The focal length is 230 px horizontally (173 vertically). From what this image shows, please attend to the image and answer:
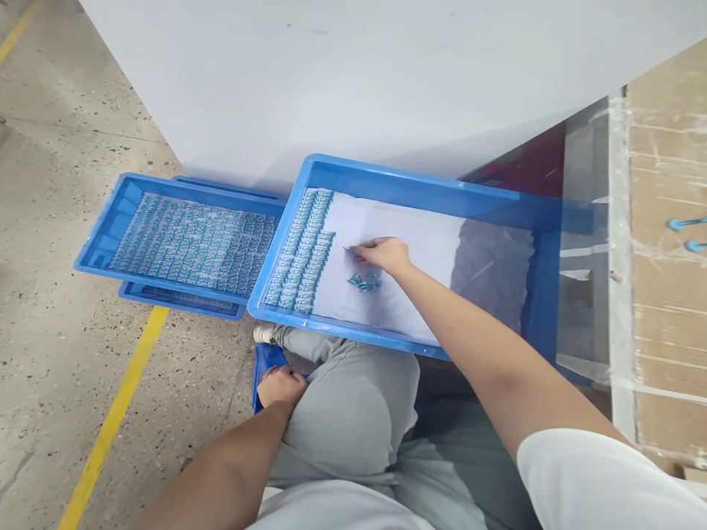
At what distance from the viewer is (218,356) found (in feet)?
2.704

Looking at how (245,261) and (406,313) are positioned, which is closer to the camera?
(406,313)

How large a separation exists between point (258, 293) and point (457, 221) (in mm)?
515

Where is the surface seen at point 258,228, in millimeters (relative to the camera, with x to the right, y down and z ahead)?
(-315, -165, 729)

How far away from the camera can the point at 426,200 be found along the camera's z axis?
2.034ft

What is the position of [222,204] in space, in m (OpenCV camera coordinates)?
(-0.435, -0.280, 0.689)

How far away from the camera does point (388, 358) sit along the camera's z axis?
0.510 metres

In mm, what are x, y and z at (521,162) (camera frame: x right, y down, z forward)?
(535, -471, 1064)

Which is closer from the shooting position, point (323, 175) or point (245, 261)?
point (323, 175)

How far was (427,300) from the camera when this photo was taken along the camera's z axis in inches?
16.00

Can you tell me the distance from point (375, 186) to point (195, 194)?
567 mm

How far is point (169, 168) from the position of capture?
871 millimetres

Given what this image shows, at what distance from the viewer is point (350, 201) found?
1.866 feet

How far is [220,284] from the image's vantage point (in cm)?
65.6

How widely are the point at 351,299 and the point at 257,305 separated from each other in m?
0.227

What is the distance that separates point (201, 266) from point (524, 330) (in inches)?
33.36

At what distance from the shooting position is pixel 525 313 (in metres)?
0.680

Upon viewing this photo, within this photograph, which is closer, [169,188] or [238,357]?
[169,188]

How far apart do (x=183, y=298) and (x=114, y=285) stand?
0.403m

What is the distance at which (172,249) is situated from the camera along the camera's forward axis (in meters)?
0.612

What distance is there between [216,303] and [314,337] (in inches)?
16.49
